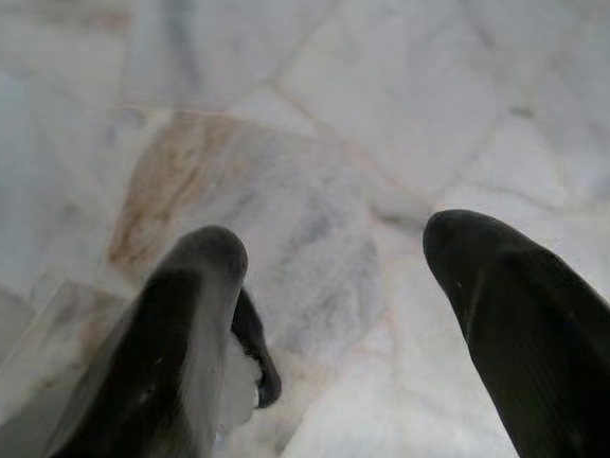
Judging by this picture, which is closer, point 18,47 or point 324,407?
point 324,407

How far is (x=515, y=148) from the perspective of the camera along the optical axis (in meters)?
0.660

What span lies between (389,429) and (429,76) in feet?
1.756

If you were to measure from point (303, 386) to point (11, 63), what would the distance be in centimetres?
80.7

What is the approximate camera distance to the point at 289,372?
63.2 centimetres

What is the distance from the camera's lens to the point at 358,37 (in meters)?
0.682

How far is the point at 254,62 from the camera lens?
68.0cm

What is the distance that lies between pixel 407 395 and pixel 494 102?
1.519 feet

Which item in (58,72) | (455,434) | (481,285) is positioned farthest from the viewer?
(58,72)

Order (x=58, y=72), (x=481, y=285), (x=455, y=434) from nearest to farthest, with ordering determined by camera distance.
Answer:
(x=481, y=285)
(x=455, y=434)
(x=58, y=72)

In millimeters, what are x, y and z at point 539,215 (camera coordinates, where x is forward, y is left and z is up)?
(649, -350, 20)

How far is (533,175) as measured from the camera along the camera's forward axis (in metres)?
0.656

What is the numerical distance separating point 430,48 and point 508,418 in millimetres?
705

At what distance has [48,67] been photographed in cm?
77.2

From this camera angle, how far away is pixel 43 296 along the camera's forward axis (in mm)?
657

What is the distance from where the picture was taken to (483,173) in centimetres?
65.5

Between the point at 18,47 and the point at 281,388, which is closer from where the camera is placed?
the point at 281,388

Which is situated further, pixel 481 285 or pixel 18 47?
pixel 18 47

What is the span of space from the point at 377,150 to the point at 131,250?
16.12 inches

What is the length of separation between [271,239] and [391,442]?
1.127 feet

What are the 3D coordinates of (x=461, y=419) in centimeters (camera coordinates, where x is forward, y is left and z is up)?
(62.2, -22.5, -27.4)

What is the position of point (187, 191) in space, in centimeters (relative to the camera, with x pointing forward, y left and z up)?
(66.2, 18.2, 5.9)

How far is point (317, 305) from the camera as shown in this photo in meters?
0.640
